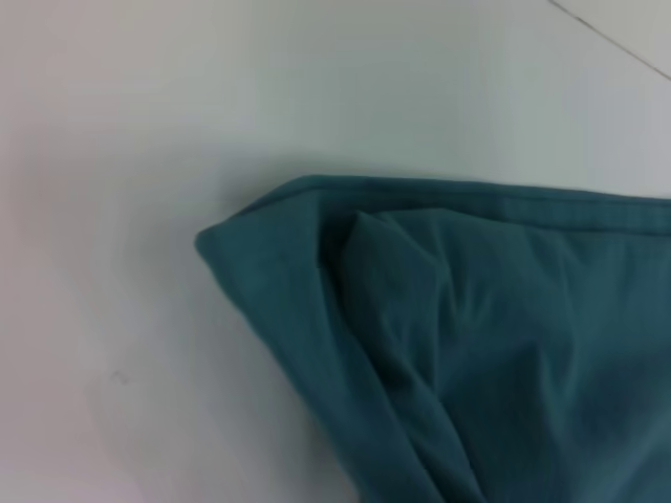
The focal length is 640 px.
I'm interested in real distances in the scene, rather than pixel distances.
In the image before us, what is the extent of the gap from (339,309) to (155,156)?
0.272ft

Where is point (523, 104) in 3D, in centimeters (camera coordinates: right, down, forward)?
(9.9, -7.7, 32.7)

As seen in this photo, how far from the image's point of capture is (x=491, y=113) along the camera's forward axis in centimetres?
31.0

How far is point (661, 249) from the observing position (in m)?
0.364

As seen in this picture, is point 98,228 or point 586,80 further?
point 586,80

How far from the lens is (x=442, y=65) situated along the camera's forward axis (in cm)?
29.7

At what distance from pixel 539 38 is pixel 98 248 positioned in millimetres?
265

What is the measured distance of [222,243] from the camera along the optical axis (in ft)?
0.669

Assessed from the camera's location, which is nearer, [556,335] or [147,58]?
[147,58]

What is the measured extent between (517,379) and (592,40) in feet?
0.724

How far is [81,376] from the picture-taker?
0.183m

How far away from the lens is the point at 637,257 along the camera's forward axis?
0.347 meters

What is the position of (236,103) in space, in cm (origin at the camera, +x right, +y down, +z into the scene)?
(-3.3, -5.5, 23.0)

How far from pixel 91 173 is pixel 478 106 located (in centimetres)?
18.7

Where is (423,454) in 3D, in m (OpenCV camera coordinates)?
(0.034, 0.072, 0.233)

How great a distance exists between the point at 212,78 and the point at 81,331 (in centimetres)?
9.9

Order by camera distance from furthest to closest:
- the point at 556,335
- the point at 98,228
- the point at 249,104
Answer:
the point at 556,335 → the point at 249,104 → the point at 98,228

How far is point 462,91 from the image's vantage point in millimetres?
302

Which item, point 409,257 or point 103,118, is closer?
point 103,118

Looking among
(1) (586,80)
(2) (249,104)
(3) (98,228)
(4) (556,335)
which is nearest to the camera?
(3) (98,228)

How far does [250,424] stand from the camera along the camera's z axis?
0.685 ft

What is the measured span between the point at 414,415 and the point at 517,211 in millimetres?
120

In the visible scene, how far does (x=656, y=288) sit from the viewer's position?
0.352 metres
